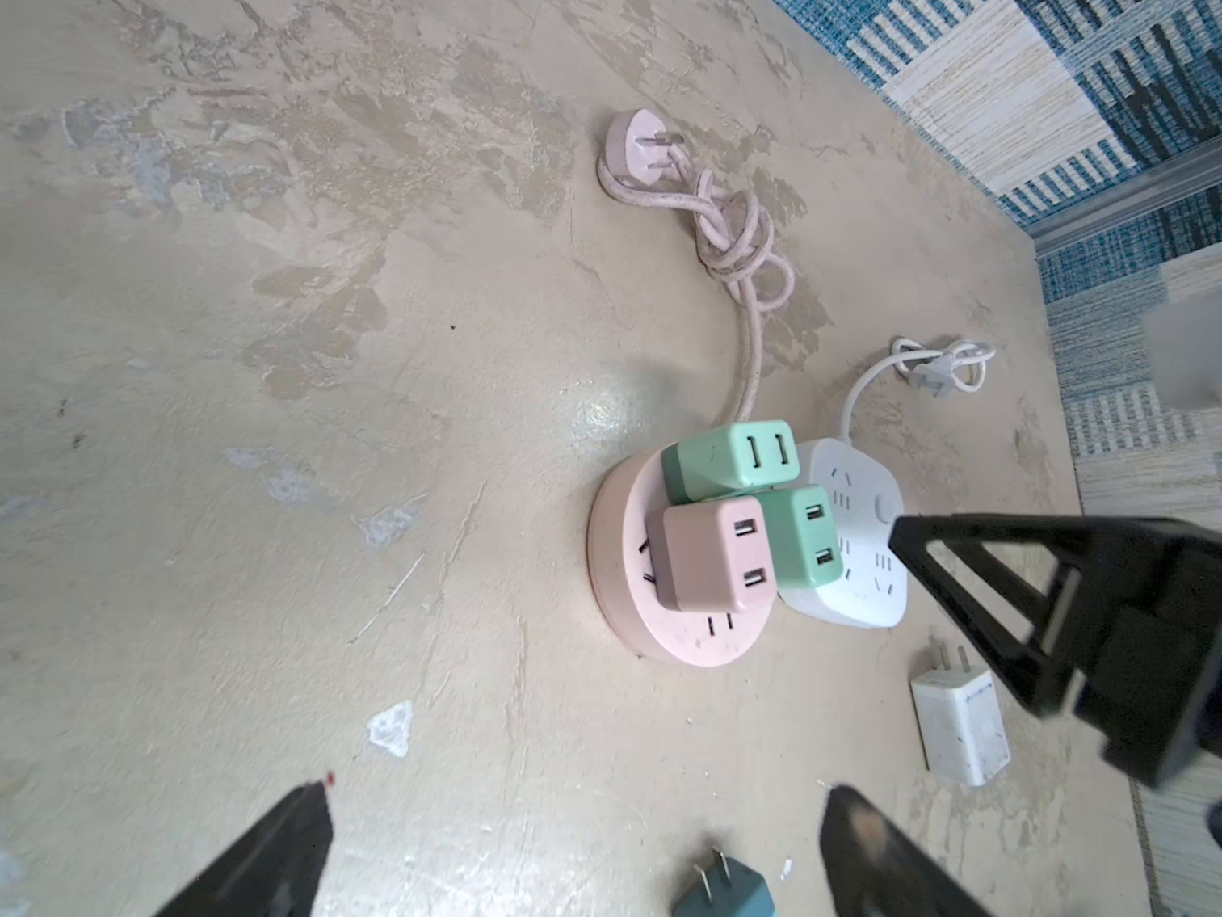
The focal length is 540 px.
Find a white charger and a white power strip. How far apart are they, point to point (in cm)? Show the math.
White charger: at (959, 721), depth ≈ 34.7 cm
White power strip: at (862, 597), depth ≈ 31.6 cm
Offset in the image plane ≈ 11.4 cm
Depth offset = 34.7 − 31.6 = 3.1 cm
Straight-line distance = √(offset in the image plane² + depth offset²) = √(11.4² + 3.1²) = 11.8 cm
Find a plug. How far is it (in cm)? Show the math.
Pixel: (733, 459)
Opposite edges: (664, 473), (795, 447)
Span in pixels = √((795 − 664)² + (473 − 447)²) = 134 px
True span ≈ 5.8 cm
Distance = focal length × true span / span in pixels = 540 × 5.8 / 134 = 23.4 cm
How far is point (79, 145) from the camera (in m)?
0.187
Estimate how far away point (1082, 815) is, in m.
0.469
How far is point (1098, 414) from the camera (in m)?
0.650
